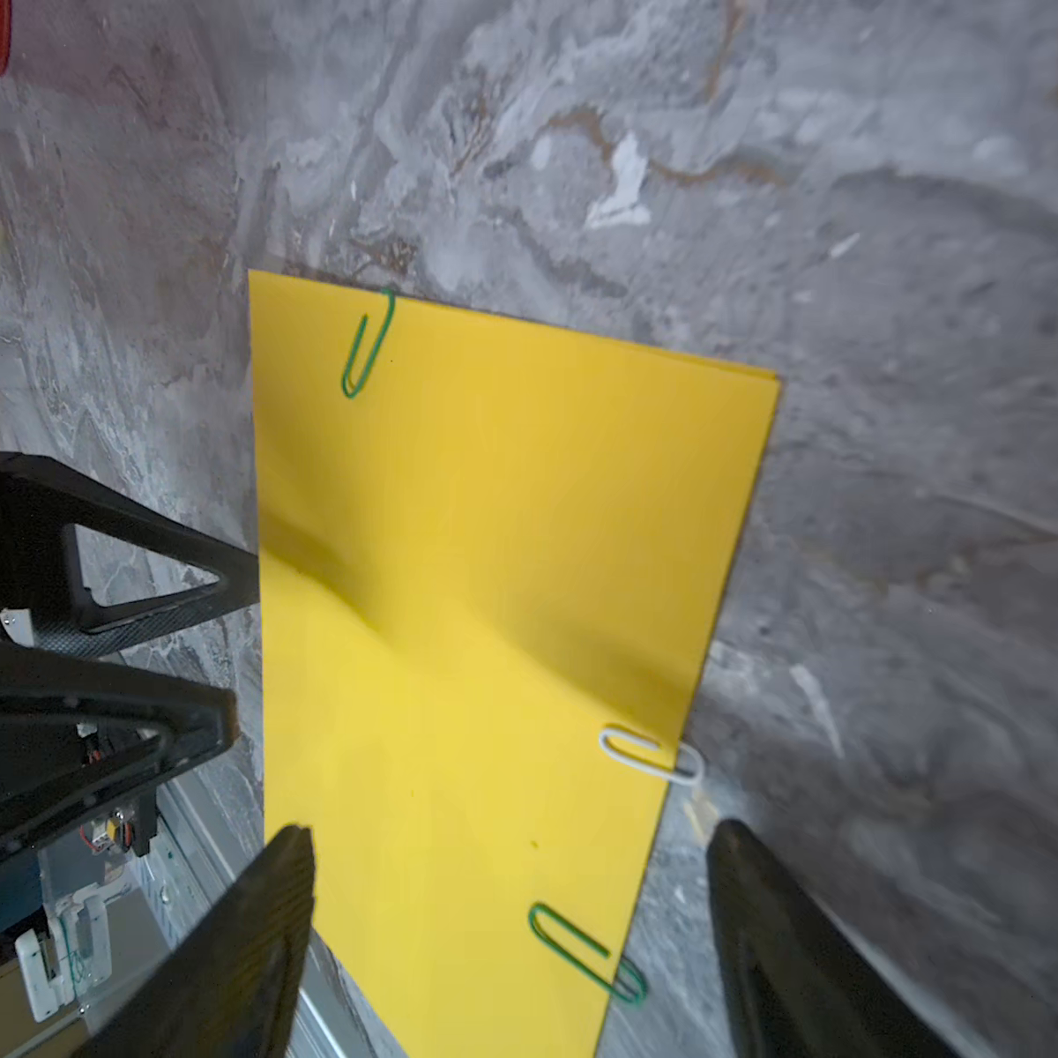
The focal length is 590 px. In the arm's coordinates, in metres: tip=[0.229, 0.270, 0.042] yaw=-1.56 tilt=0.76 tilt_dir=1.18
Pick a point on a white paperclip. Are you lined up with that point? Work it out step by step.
White paperclip: pixel (650, 754)
Spot straight below the gripper: (621, 771)
Gap right in the picture: about 0.005 m
Gap up in the picture: about 0.006 m
Picture right, in the arm's axes = (cos(yaw), sin(yaw)) = (cos(-1.56), sin(-1.56)) = (0.011, -1.000)
Picture up, in the arm's axes = (-sin(yaw), cos(yaw)) = (1.000, 0.011)
Move = gap right * picture right + gap up * picture up = 0.005 * (0.011, -1.000) + 0.006 * (1.000, 0.011) = (0.006, -0.005) m
New position = tip + move = (0.229, 0.270) + (0.006, -0.005) = (0.235, 0.265) m
Length of the move = sqrt(0.006^2 + (-0.005)^2) = 0.008 m
Lined up (within 0.02 m)? 0.008 < 0.02, so yes
